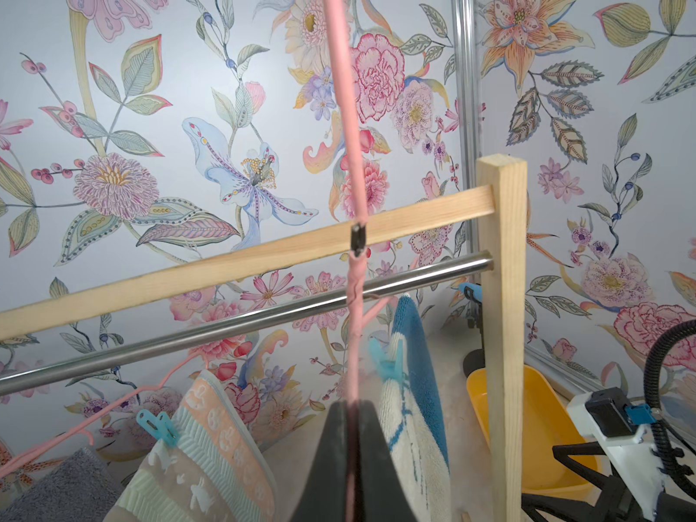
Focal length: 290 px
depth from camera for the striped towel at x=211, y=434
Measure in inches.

About 15.5 inches

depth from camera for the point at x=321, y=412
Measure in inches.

About 30.1 inches

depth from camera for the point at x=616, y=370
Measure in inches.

About 25.8 inches

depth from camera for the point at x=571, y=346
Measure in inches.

About 28.7 inches

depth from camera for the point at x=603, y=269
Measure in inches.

About 23.5 inches

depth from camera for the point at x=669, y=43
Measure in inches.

About 16.0 inches

